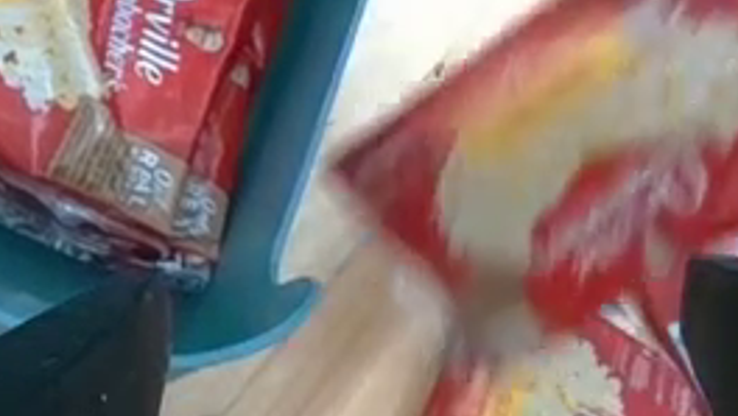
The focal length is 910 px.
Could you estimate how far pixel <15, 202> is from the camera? about 280 mm
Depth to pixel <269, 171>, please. about 305 mm
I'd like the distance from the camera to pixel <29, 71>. about 274 mm
